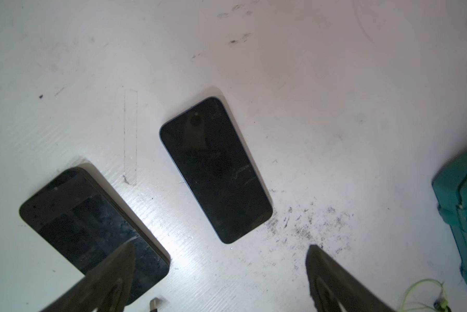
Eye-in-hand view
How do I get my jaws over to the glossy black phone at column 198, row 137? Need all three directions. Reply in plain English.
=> You'd move 2.2 cm to the left, 2.2 cm up and 10.8 cm forward.
